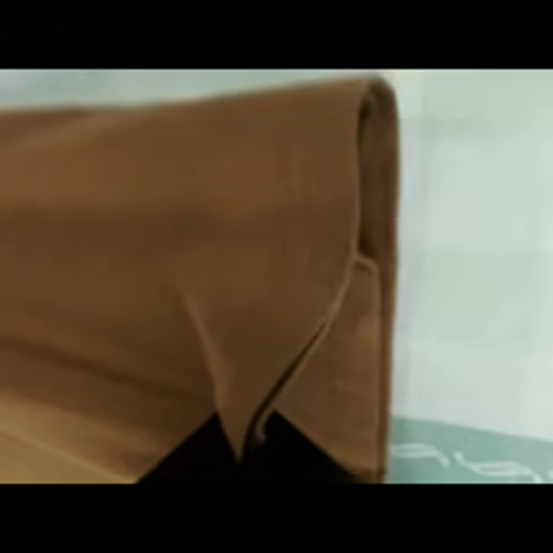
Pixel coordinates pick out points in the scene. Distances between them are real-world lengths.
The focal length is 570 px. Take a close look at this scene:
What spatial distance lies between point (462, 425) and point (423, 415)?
16 mm

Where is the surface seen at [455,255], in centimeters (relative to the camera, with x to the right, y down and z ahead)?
(7.8, -1.9, 20.6)

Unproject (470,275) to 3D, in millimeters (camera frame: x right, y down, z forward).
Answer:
(84, -12, 208)

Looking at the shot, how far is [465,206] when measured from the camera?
19.6 cm

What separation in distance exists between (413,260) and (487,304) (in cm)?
3.2

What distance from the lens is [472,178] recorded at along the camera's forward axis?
0.626ft

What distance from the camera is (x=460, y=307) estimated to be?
21.6 cm

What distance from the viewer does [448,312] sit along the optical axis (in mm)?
219

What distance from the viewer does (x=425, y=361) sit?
9.22 inches

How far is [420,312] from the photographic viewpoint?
0.734ft

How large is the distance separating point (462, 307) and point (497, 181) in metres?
0.05

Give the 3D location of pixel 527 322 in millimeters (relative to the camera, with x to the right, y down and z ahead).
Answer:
(105, 5, 208)

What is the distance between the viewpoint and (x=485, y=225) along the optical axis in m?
0.20

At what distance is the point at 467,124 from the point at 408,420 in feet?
0.42

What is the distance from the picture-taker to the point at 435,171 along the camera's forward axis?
195 mm

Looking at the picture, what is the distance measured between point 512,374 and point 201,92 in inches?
6.38

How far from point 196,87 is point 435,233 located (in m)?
0.10

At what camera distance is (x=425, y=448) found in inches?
10.08
